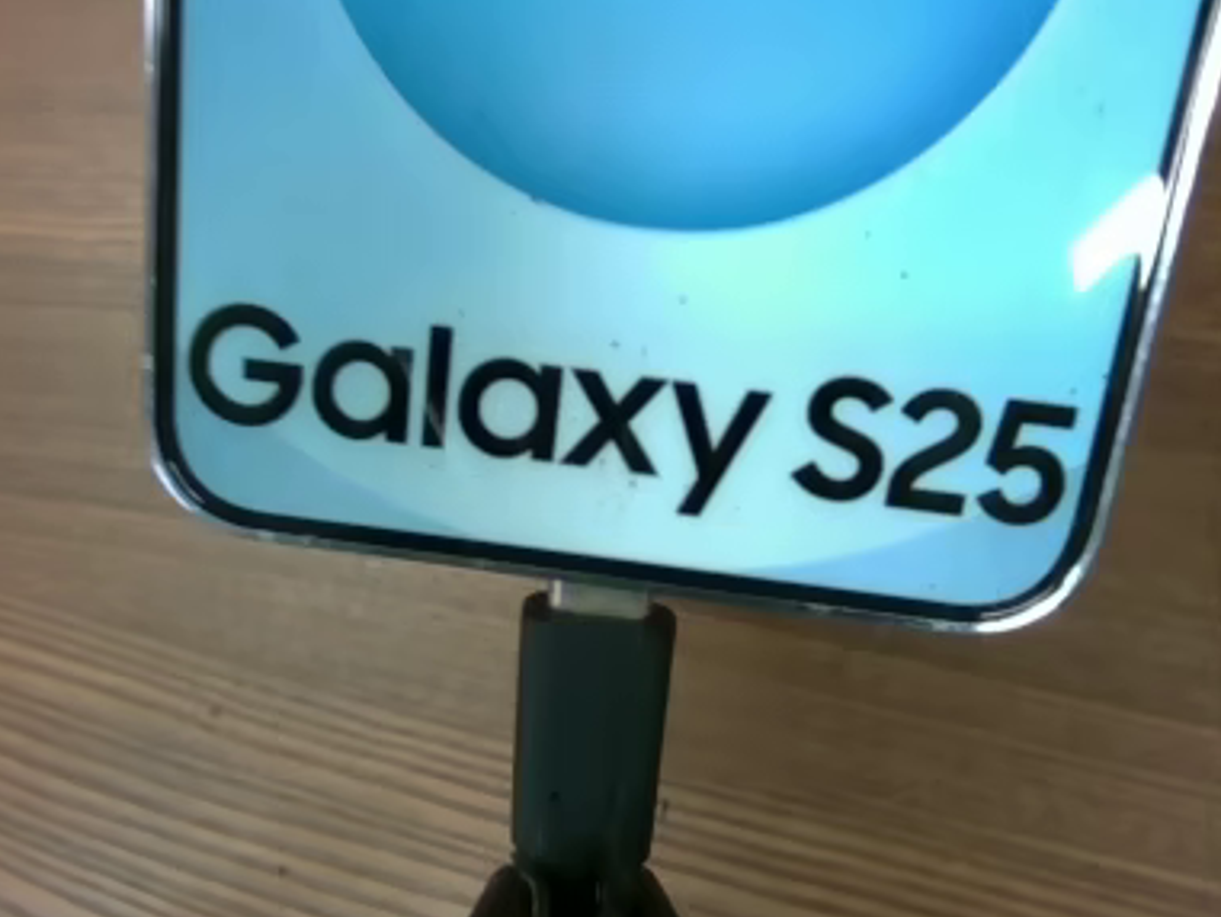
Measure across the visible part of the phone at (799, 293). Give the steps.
Real span ~ 6.5 cm
Edges: (152, 293), (1161, 293)
Span in pixels = 1161 - 152 = 1009 px
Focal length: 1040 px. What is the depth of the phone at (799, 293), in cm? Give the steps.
Depth = focal length * real span / span in pixels = 1040 * 6.5 / 1009 = 6.7 cm
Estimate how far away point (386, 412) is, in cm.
7.0
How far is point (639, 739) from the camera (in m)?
0.083
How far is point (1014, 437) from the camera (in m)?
0.067
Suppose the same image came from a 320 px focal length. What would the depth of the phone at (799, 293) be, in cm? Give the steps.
Depth = focal length * real span / span in pixels = 320 * 6.5 / 1009 = 2.1 cm
